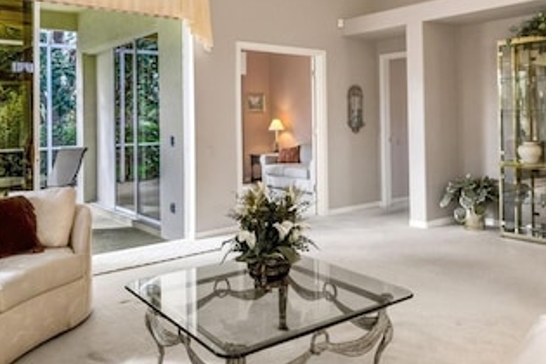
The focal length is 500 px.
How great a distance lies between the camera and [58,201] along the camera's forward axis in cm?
335

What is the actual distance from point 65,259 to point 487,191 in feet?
14.8

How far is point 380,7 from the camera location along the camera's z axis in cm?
670

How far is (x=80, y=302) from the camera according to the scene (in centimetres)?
326

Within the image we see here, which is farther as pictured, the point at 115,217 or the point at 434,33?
the point at 115,217

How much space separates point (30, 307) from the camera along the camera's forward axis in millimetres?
2863

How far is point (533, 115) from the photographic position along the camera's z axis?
206 inches

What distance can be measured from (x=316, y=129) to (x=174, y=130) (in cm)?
194

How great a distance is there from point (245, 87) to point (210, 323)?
7719 mm

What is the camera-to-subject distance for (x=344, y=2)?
6.48 m

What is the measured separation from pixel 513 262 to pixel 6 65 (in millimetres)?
4905

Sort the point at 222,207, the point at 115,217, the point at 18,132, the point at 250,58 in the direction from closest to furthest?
the point at 18,132 < the point at 222,207 < the point at 115,217 < the point at 250,58

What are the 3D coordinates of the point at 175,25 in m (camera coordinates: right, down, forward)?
(-1.06, -1.73, 5.29)

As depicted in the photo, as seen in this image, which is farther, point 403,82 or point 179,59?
point 403,82

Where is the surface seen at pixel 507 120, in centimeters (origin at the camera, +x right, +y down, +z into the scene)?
(259, -70, 541)

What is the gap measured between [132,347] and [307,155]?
5239 millimetres

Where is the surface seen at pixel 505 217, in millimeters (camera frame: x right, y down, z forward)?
(2561, 364, 5540)

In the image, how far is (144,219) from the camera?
643cm

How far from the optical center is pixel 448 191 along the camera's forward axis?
5.89 meters

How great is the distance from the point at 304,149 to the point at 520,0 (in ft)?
13.1

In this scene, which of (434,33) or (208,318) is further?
(434,33)

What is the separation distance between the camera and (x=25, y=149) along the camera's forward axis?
468 centimetres

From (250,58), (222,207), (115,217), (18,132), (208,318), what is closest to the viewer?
(208,318)
